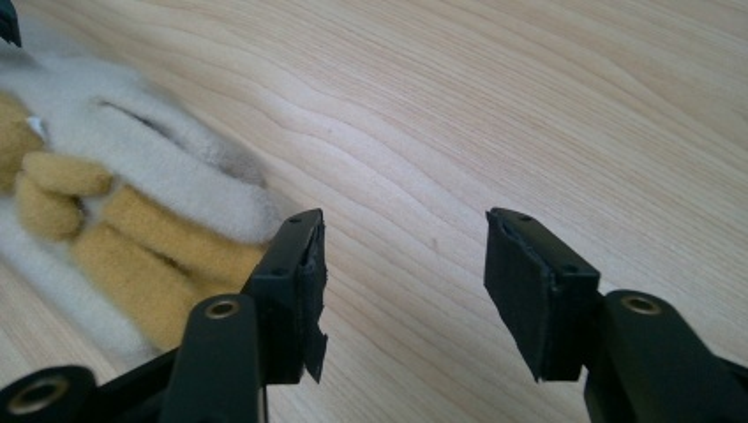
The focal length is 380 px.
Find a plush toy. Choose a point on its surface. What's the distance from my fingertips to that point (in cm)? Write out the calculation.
Where the fingertips would meet: pixel (403, 240), depth ≈ 11.2 cm
Plush toy: pixel (138, 215), depth ≈ 15.1 cm
Forward = object depth - fingertip depth = 15.1 - 11.2 = 3.9 cm
Right of the fingertips ≈ -10.2 cm
Down from the fingertips ≈ -0.7 cm
Straight-line distance = √(forward² + right² + down²) = √(3.9² + (-10.2)² + (-0.7)²) = 10.9 cm
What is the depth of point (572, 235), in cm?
16.2
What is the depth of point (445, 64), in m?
0.203
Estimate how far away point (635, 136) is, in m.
0.180
